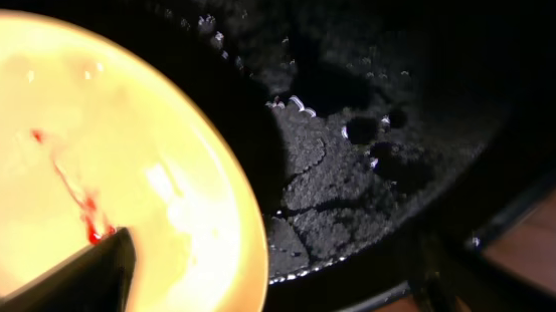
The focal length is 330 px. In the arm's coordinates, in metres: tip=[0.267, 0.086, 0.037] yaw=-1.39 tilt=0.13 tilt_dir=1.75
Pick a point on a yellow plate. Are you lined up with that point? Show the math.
Yellow plate: pixel (37, 75)
Going straight down, the gripper lands at: (274, 166)
Gap right in the picture ≈ -0.091 m
Gap up in the picture ≈ 0.038 m
Picture right, in the arm's axes = (cos(yaw), sin(yaw)) = (cos(-1.39), sin(-1.39)) = (0.180, -0.984)
Picture up, in the arm's axes = (-sin(yaw), cos(yaw)) = (0.984, 0.180)
Move = gap right × picture right + gap up × picture up = -0.091 × (0.180, -0.984) + 0.038 × (0.984, 0.180) = (0.021, 0.096) m
Target = tip + move = (0.267, 0.086) + (0.021, 0.096) = (0.288, 0.182) m
Length of the move = √(0.021² + 0.096²) = 0.098 m
Lined up (within 0.02 m)? 0.098 ≥ 0.02, so no
